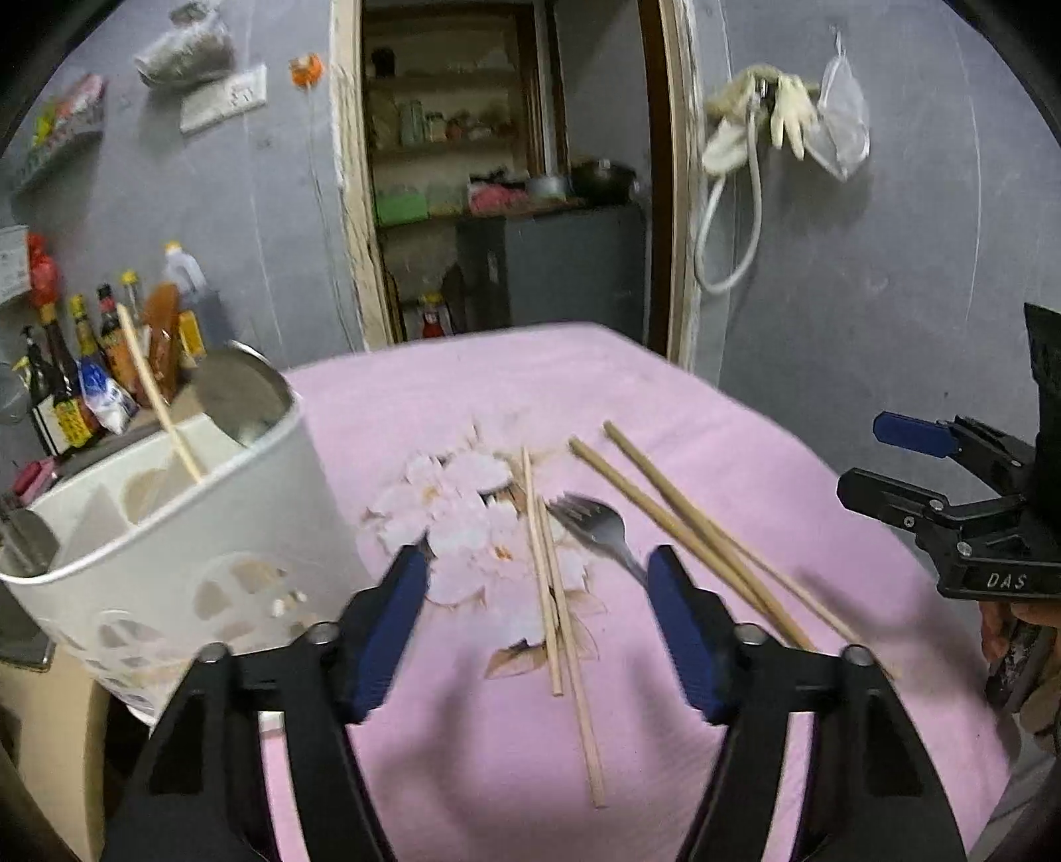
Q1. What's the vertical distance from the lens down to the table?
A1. The camera is 17.4 centimeters above the table.

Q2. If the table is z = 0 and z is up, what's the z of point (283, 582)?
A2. Point (283, 582) is 8.1 centimeters above the table.

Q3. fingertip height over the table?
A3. The fingertips are 7.0 centimeters off the table.

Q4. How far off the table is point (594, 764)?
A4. Point (594, 764) is 0.0 centimeters above the table.

